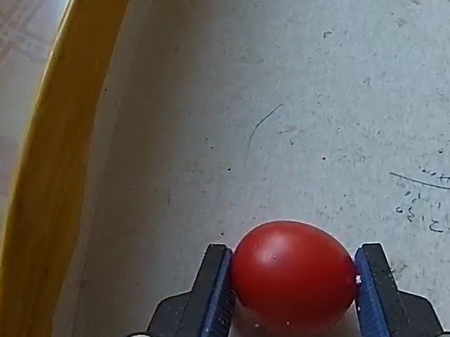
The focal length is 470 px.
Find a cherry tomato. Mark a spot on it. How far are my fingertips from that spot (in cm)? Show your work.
Where the fingertips would meet: at (292, 259), depth ≈ 13.1 cm
Cherry tomato: at (292, 274), depth ≈ 10.6 cm
Ahead = object depth - fingertip depth = 10.6 - 13.1 = -2.5 cm
Right of the fingertips ≈ 0.0 cm
Down from the fingertips ≈ -0.3 cm
Total distance = √(ahead² + right² + down²) = √((-2.5)² + 0.0² + (-0.3)²) = 2.5 cm
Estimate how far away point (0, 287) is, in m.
0.079
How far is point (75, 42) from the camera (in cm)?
10.6
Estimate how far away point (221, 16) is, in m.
0.164
